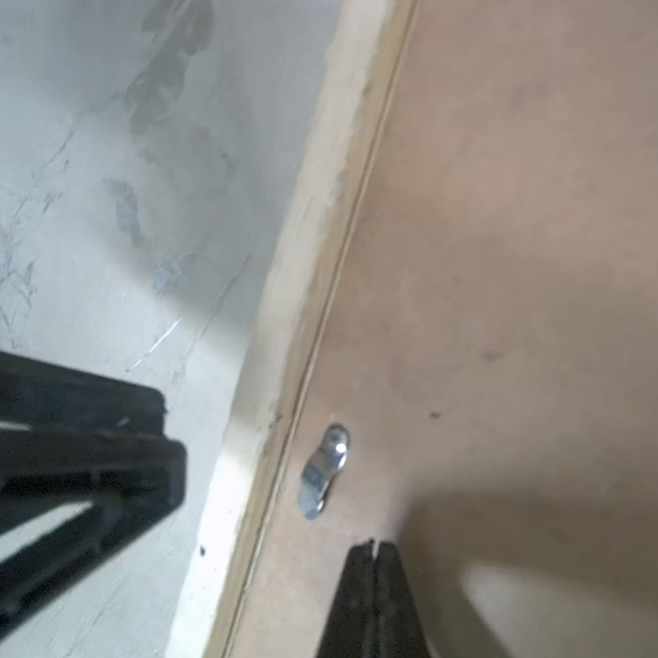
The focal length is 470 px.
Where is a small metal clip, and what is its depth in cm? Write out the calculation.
Pixel: (325, 464)
Endpoints: (302, 511), (343, 426)
Size in the image = √((343 - 302)² + (511 - 426)²) = 94 px
True size ≈ 2.4 cm
Distance from the camera = focal length × true size / size in the image = 470 × 2.4 / 94 = 12.0 cm
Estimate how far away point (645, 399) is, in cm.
7.9
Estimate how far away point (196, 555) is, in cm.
12.6
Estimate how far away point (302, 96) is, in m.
0.14
